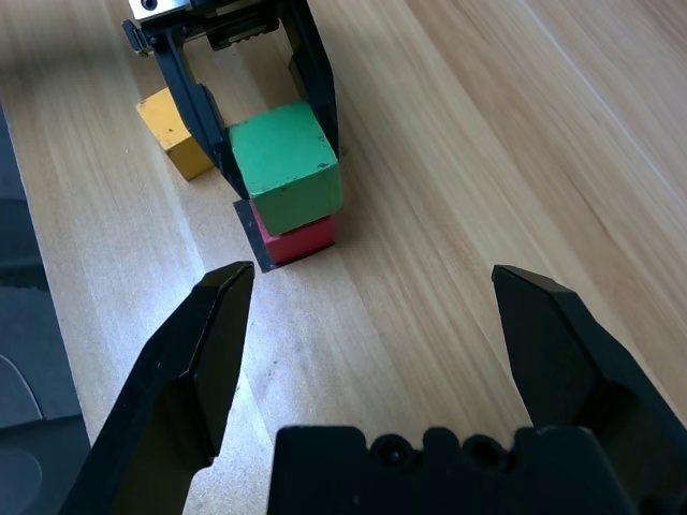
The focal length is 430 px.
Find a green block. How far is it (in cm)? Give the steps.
Location: (287, 161)
Edges: (268, 112), (310, 221)
Size in pixels = sqrt((310 - 268)^2 + (221 - 112)^2) = 117 px
Physical size: about 5.4 cm
Depth = focal length * physical size / size in pixels = 430 * 5.4 / 117 = 19.8 cm
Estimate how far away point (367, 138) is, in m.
0.296
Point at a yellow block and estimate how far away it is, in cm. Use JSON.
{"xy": [158, 112], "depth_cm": 25.6}
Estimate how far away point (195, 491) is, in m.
0.221
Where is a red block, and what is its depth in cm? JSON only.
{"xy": [290, 246], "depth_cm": 24.5}
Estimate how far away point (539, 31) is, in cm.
33.0
